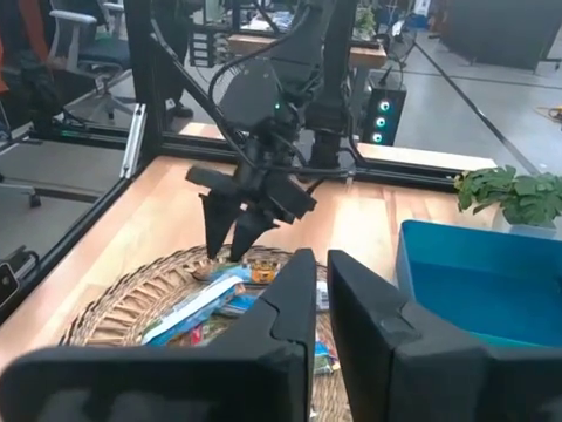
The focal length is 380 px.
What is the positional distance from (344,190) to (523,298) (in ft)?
1.161

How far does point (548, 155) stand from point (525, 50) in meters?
2.335

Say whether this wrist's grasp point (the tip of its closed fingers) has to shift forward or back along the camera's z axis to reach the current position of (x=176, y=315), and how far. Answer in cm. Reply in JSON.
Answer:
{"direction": "forward", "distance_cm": 29.9}

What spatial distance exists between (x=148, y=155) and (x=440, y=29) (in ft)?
18.237

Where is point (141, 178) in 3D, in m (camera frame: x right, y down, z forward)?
(-0.269, -0.062, 0.732)

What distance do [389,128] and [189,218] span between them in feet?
8.648

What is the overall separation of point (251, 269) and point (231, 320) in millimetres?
104

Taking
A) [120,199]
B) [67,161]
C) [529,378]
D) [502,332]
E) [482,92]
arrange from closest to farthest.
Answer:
[529,378] → [502,332] → [120,199] → [67,161] → [482,92]

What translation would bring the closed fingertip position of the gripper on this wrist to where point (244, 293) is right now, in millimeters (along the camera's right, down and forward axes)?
(-56, 79, 342)

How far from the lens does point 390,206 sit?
714 mm

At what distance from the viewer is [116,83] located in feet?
10.507

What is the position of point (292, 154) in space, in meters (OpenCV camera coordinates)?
(0.014, -0.070, 0.470)

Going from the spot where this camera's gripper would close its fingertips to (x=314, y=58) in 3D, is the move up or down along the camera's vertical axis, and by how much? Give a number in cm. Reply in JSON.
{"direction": "up", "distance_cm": 20.7}

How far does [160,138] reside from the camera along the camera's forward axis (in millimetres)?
806

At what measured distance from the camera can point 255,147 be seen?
1.472ft

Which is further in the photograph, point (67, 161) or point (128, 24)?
point (67, 161)

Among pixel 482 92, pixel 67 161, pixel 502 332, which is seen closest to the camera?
pixel 502 332

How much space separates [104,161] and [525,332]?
8.562 feet

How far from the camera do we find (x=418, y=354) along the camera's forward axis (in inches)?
2.13

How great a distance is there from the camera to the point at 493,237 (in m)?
0.547

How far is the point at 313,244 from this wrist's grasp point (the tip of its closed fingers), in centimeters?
49.2

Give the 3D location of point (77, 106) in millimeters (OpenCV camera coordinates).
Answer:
(-1690, -872, 3156)

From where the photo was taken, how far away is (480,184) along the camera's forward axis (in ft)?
2.091

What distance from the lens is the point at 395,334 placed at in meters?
0.061

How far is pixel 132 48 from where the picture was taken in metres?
0.699

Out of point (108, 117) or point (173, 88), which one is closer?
point (173, 88)

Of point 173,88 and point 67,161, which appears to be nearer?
point 173,88
